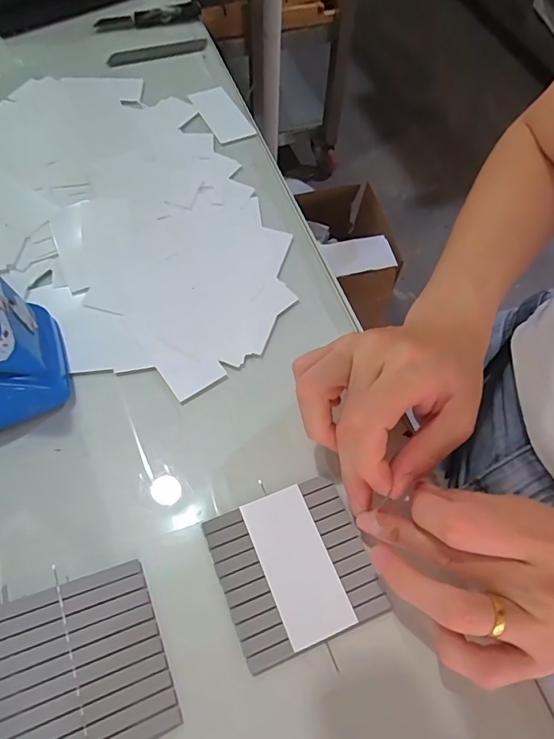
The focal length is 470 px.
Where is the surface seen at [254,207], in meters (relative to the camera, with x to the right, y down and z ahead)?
(-0.018, -0.129, 0.383)

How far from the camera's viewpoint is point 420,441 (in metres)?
0.24

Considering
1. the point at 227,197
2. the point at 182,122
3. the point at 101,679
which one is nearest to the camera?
the point at 101,679

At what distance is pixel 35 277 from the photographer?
13.40 inches

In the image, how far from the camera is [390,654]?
0.23 m

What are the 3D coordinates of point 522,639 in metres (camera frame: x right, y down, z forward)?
(0.104, 0.114, 0.192)

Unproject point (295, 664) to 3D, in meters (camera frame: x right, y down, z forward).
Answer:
(0.009, 0.146, 0.226)

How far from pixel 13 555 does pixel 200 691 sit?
0.401 ft

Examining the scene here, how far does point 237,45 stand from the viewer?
1.19 metres

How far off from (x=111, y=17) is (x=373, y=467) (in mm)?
555

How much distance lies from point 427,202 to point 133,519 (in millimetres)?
1625

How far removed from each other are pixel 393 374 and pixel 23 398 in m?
0.21

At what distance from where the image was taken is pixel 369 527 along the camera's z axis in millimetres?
241

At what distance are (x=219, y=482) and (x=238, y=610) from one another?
68 mm

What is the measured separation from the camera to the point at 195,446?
0.919 ft

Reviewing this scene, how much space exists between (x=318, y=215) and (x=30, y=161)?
0.88m

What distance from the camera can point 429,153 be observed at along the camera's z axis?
1.93 meters

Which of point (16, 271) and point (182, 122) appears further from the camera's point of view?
point (182, 122)

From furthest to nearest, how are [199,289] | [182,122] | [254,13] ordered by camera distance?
[254,13], [182,122], [199,289]

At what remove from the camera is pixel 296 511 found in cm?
26.0

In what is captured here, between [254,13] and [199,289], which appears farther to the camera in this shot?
[254,13]

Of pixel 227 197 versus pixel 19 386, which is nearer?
pixel 19 386

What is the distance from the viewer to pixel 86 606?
0.23 metres
